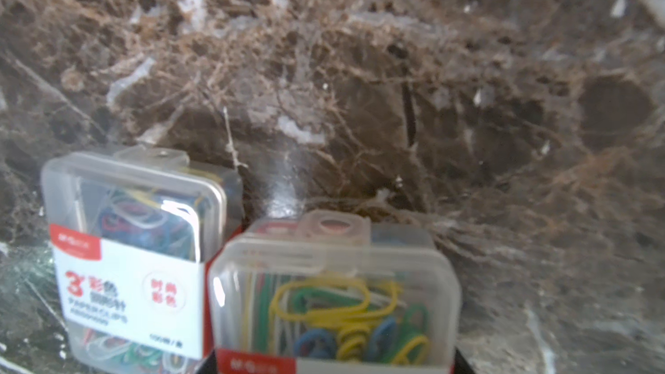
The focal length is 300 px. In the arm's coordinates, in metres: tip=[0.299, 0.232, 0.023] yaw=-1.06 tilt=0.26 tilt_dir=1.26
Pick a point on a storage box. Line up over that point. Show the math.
Storage box: pixel (347, 341)
Spot straight below the gripper: (340, 309)
Gap right in the picture ≈ 0.008 m
Gap up in the picture ≈ 0.026 m (as if seen from straight overhead; perspective puts the point's pixel below the landing spot)
Picture right, in the arm's axes = (cos(yaw), sin(yaw)) = (cos(-1.06), sin(-1.06)) = (0.489, -0.872)
Picture up, in the arm's axes = (-sin(yaw), cos(yaw)) = (0.872, 0.489)
Move = gap right * picture right + gap up * picture up = 0.008 * (0.489, -0.872) + 0.026 * (0.872, 0.489) = (0.027, 0.006) m
New position = tip + move = (0.299, 0.232) + (0.027, 0.006) = (0.326, 0.238) m
Distance to move = sqrt(0.027^2 + 0.006^2) = 0.028 m
Lined up already (within 0.02 m)? 0.028 >= 0.02, so no
